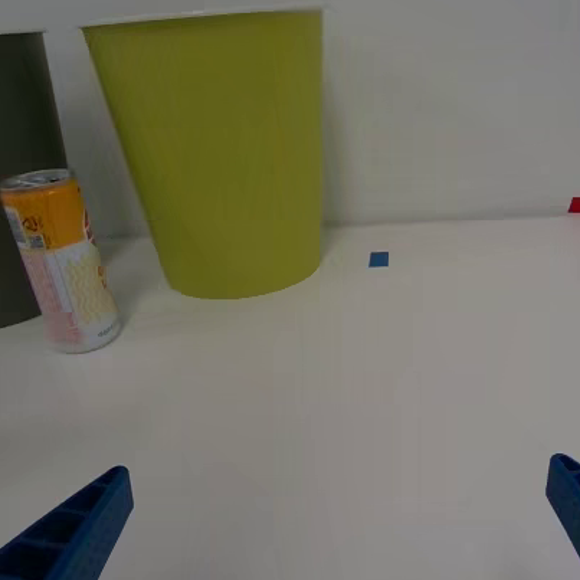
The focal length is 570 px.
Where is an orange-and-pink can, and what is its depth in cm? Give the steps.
Position in the image: (59, 259)
Endpoints: (33, 173), (92, 350)
Size in the image = √((92 - 33)² + (350 - 173)²) = 187 px
Actual size ≈ 14.0 cm
Depth = focal length · actual size / size in the image = 570 · 14.0 / 187 = 42.7 cm
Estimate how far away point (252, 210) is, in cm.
47.3
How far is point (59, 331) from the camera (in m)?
0.435
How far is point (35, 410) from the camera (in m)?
0.380
